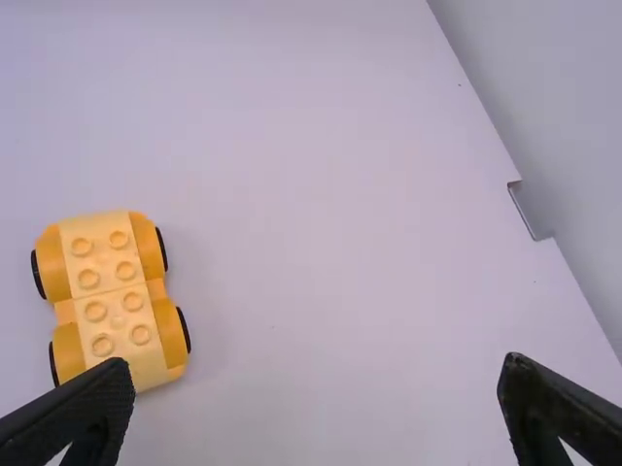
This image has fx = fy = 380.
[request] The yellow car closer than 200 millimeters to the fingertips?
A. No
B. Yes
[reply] B.
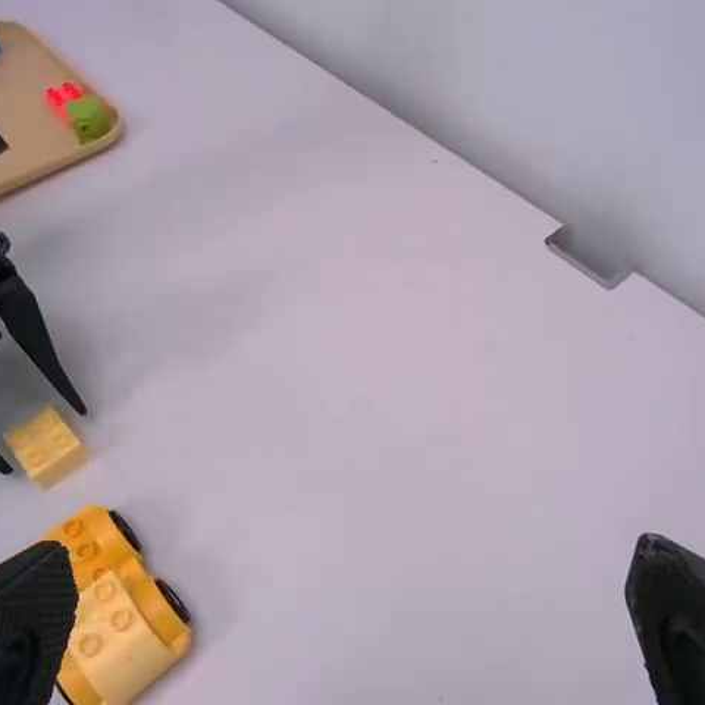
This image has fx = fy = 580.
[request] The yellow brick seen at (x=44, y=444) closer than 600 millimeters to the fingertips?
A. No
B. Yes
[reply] B.
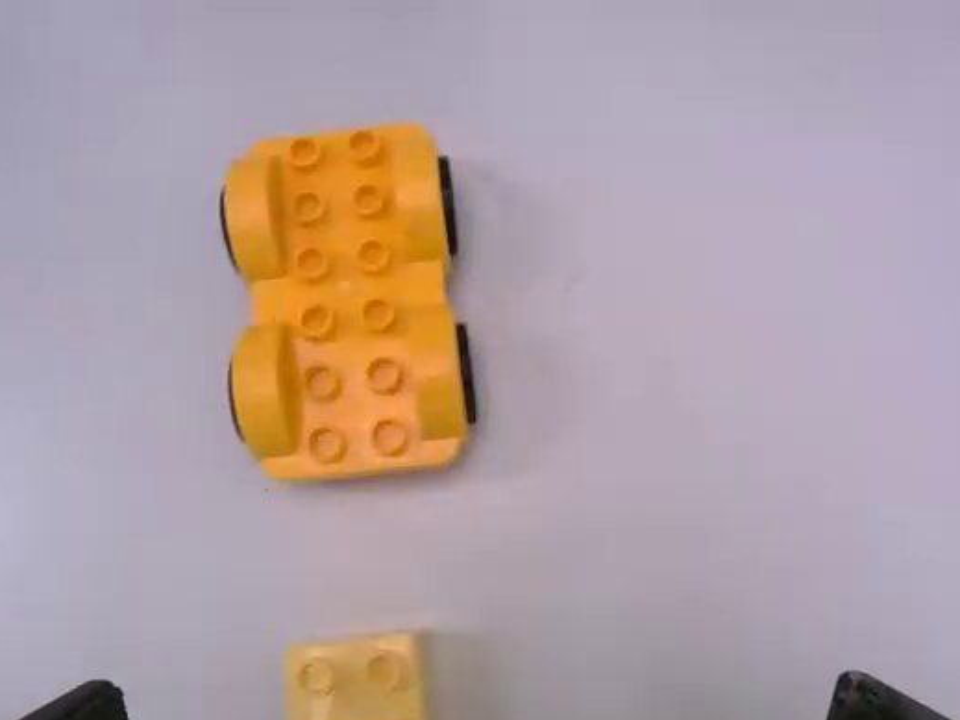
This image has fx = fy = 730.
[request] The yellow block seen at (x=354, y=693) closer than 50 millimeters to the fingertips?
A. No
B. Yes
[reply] A.
